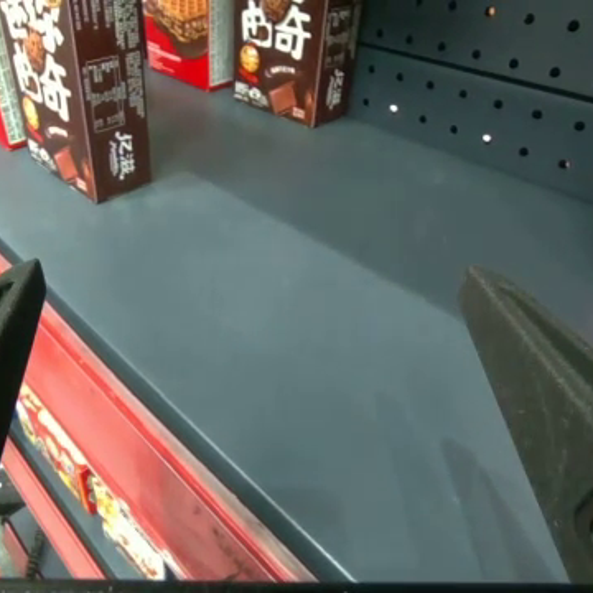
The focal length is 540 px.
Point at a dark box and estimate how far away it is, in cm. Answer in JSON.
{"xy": [297, 33], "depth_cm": 46.6}
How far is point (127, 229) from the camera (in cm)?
35.4
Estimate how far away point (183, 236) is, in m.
0.345
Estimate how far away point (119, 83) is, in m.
0.357
